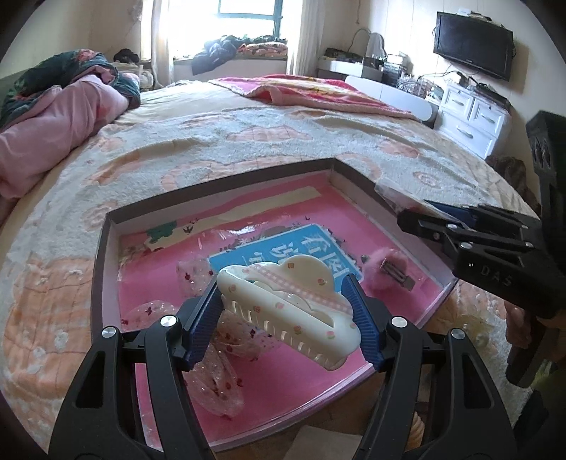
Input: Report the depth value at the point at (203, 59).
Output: approx. 1.847 m
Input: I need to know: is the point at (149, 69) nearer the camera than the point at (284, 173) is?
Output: no
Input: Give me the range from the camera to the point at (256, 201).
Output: approx. 0.258 m
